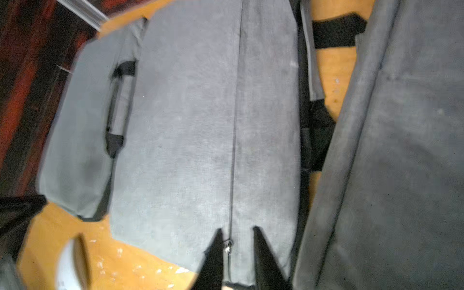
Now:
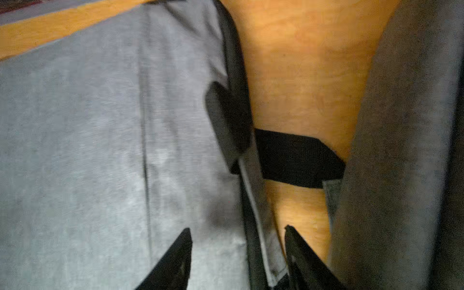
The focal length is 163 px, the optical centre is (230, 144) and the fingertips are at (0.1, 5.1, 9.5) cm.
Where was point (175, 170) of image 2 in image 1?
[257, 33]
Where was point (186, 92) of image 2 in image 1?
out of view
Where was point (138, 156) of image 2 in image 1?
[237, 26]
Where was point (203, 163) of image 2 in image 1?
[275, 28]
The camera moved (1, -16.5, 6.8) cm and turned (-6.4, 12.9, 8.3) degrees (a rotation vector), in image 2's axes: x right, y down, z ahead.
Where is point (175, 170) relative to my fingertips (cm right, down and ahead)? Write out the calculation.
Match in image 1: (257, 33)
Lens distortion: small, but non-square pixels can throw off triangulation
Depth ≈ 11.0 cm
Right of the camera ≈ -3.8 cm
Down from the camera ≈ 1.6 cm
Offset = (right, down, depth) - fingertips = (-3.8, 1.6, 11.0) - (0.1, 5.1, 9.5) = (-3.9, -3.5, 1.5) cm
Is that point where the fingertips would close? no
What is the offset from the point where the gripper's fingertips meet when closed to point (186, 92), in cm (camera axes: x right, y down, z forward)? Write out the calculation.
Match in image 1: out of view, so can't triangulate
Depth ≈ 11.5 cm
Right of the camera ≈ -3.2 cm
Down from the camera ≈ -3.4 cm
Offset = (right, down, depth) - fingertips = (-3.2, -3.4, 11.5) - (0.1, 5.1, 9.5) = (-3.3, -8.5, 2.0) cm
Is that point where the fingertips would close? no
